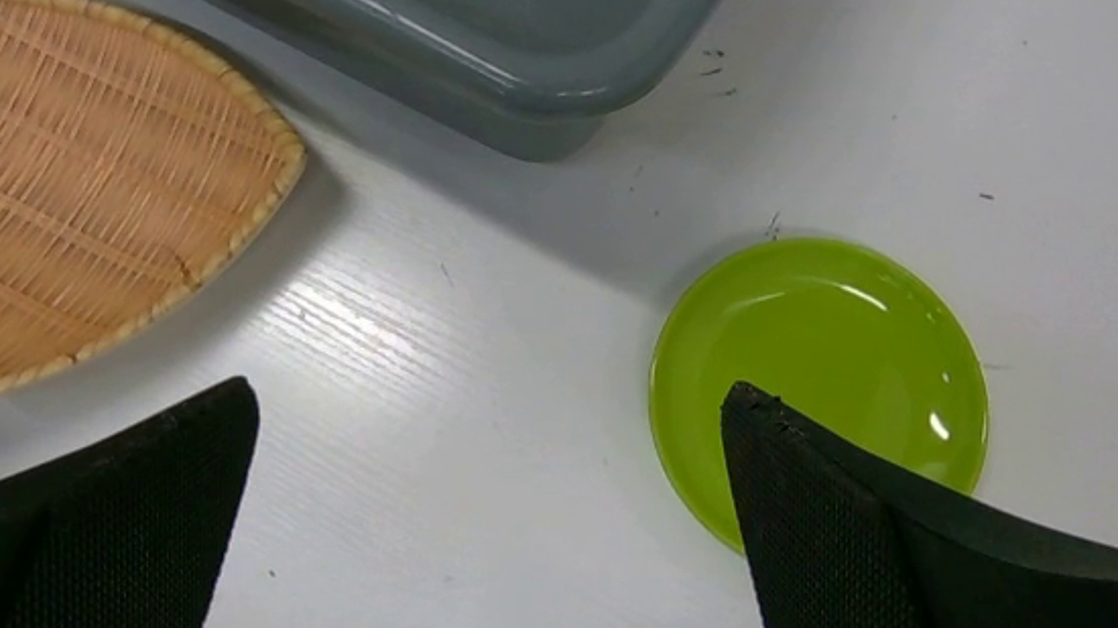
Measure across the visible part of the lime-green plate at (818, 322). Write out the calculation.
Real span: about 14.9 cm
Edge pixels: (650, 422), (968, 343)
Span in the image = sqrt((968 - 650)^2 + (422 - 343)^2) = 328 px
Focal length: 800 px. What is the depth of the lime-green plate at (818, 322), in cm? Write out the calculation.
Distance from the camera = focal length * real span / span in the image = 800 * 14.9 / 328 = 36.3 cm
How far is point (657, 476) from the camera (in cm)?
36.1
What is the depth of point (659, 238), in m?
0.385
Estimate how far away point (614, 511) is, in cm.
35.8
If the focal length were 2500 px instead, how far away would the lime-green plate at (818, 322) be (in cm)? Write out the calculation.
Distance from the camera = focal length * real span / span in the image = 2500 * 14.9 / 328 = 113.6 cm
